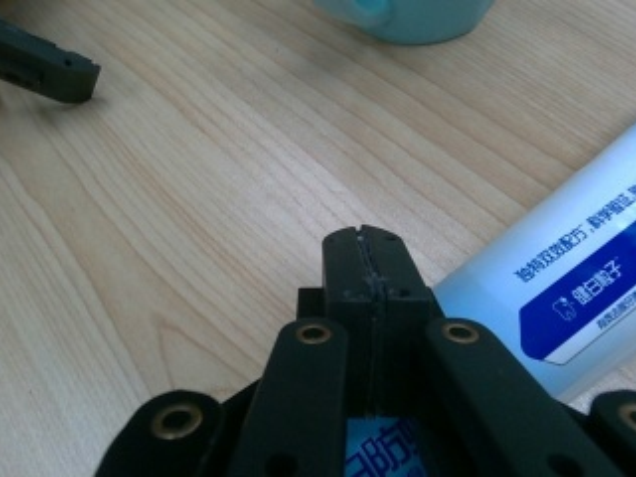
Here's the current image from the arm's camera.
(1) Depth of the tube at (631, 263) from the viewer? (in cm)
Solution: Approximately 10.0 cm
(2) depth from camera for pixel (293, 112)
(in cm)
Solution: Approximately 17.1 cm
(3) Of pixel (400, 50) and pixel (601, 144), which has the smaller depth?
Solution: Pixel (601, 144)
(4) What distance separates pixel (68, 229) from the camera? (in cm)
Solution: Approximately 16.4 cm
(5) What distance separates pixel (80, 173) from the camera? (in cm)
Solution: Approximately 17.5 cm
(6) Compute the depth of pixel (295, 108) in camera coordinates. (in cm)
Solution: Approximately 17.2 cm
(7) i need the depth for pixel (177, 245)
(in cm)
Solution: Approximately 15.4 cm
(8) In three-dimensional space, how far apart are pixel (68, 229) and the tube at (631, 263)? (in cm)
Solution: Approximately 18.0 cm
